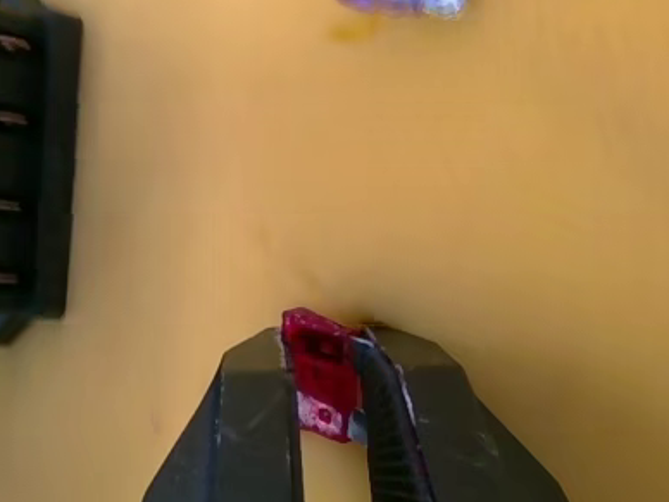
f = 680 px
distance from camera to the tiny square fuse @ x=319, y=373? A rough figure will do. Write numbers in words. -> Ten centimetres
Is the spot at x=95, y=378 nearer to the camera than the spot at x=347, y=244, or the other way round? -> The spot at x=347, y=244
Please tell me the depth of the spot at x=261, y=361 as seen from the camera. A rough figure will do. Write numbers in words. -> Eight centimetres
Depth of the spot at x=188, y=235 from the viewer? A rough figure will do. Write numbers in words. -> Twelve centimetres
The spot at x=387, y=164 or the spot at x=187, y=263, which one's closer? -> The spot at x=387, y=164
what is distance between the spot at x=387, y=164 and the tiny square fuse @ x=319, y=373
A rough figure will do. Write numbers in words. -> Three centimetres
